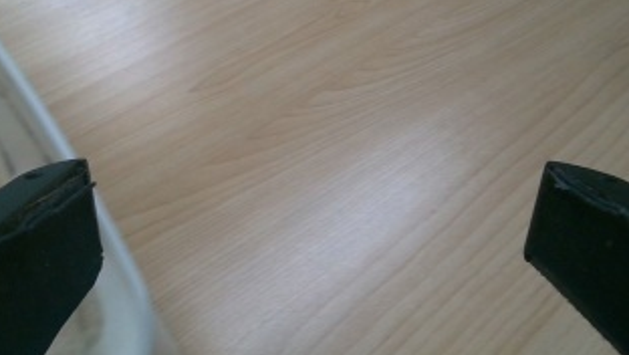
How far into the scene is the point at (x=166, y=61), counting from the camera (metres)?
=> That's 0.297 m.
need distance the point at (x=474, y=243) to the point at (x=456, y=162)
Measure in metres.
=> They're about 0.051 m apart.
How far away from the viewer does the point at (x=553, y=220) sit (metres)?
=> Close to 0.085 m.
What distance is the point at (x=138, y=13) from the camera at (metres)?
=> 0.323 m or so.
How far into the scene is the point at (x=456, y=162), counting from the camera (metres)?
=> That's 0.265 m.
